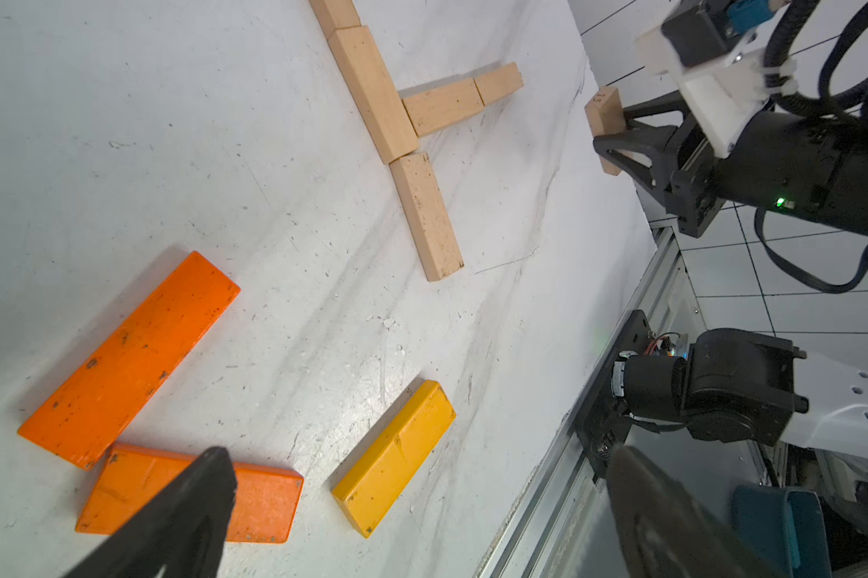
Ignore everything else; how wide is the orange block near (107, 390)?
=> Approximately 2.8 centimetres.
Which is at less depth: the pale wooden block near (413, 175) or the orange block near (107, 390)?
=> The orange block.
